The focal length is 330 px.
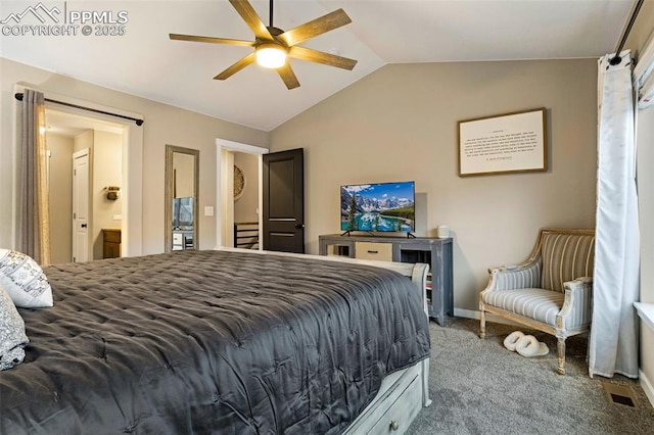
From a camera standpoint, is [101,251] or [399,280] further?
[101,251]

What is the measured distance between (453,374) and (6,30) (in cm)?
440

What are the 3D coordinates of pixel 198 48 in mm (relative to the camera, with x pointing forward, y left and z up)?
(3244, 1275, 1681)

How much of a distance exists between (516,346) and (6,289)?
317 cm

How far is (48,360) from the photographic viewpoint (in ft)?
2.31

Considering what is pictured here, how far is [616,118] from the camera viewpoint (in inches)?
87.7

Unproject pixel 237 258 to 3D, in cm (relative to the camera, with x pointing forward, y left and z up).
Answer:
(236, 65, -30)

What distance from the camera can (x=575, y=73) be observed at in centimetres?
310

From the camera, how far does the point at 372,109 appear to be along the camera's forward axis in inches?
171

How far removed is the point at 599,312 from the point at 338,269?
6.38ft

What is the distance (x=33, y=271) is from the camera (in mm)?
1162

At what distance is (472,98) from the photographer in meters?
3.63

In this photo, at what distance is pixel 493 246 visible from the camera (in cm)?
351

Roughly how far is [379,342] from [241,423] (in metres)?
0.76

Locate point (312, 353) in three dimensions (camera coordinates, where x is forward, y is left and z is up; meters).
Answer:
(1.10, 0.05, -0.46)

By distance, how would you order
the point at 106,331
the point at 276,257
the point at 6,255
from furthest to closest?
1. the point at 276,257
2. the point at 6,255
3. the point at 106,331

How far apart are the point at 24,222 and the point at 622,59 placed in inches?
189

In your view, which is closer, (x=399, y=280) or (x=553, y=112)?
(x=399, y=280)

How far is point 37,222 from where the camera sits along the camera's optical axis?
2902 mm

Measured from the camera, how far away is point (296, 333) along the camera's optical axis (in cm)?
107

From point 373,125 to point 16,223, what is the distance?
12.7 ft

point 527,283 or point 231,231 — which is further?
point 231,231

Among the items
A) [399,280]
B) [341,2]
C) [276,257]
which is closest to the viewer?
[399,280]
